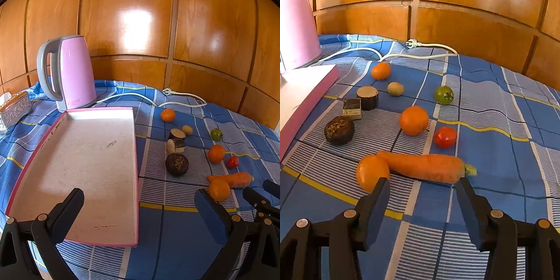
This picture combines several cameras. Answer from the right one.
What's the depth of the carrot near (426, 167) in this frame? 169 mm
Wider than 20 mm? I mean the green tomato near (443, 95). yep
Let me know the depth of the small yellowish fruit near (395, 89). 283 mm
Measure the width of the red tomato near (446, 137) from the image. 29 mm
